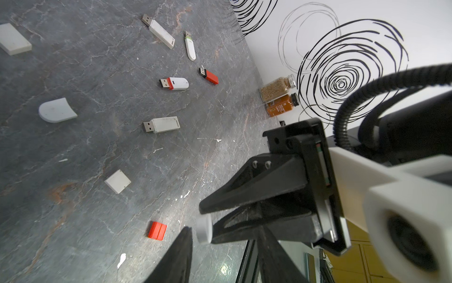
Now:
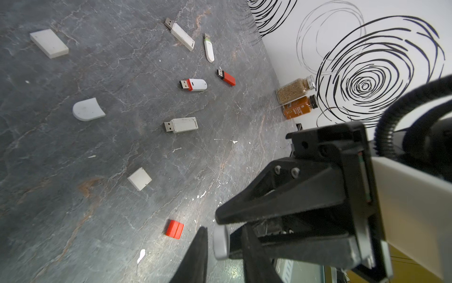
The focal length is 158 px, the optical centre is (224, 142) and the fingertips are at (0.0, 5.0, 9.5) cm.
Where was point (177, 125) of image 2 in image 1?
[157, 124]
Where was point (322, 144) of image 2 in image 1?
[288, 139]
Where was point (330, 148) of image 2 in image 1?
[294, 141]
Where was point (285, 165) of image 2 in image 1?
[261, 160]
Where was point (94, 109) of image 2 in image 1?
[64, 110]
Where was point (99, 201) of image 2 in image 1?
[73, 207]
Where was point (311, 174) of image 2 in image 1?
[278, 165]
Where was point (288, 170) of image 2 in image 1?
[263, 163]
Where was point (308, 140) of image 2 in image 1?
[278, 136]
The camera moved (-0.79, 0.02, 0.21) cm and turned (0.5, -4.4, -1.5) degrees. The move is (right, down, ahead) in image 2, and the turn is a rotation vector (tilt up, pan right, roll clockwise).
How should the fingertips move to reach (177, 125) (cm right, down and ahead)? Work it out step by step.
In image 1: (157, 124)
Lens distortion: small
Without the rotation = (157, 124) rotated by (-0.5, 4.4, 1.5) degrees = (171, 124)
Parallax in x = 171 - 177 = -6 px, too small to triangulate
Depth by eye ~ 22.0 cm
Right of the camera = (x - centre x) * depth / focal length = (177 - 224) * 22.0 / 158 = -6.5 cm
Down from the camera = (y - centre y) * depth / focal length = (125 - 142) * 22.0 / 158 = -2.4 cm
From the fingertips = (right, down, depth) - fingertips = (-6.5, -2.4, 22.0) - (0.0, 5.0, 9.5) = (-6.5, -7.4, 12.5) cm
Would closing now pinch that exact spot? no
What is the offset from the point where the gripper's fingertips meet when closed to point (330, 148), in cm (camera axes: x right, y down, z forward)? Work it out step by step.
In image 1: (294, 141)
Lens distortion: small, but non-square pixels can throw off triangulation
Depth by eye ~ 10.1 cm
Right of the camera = (x - centre x) * depth / focal length = (330 - 224) * 10.1 / 158 = 6.8 cm
Down from the camera = (y - centre y) * depth / focal length = (148 - 142) * 10.1 / 158 = 0.4 cm
From the fingertips = (right, down, depth) - fingertips = (6.8, 0.4, 10.1) - (0.0, 5.0, 9.5) = (6.8, -4.6, 0.6) cm
Would closing now pinch that exact spot? no
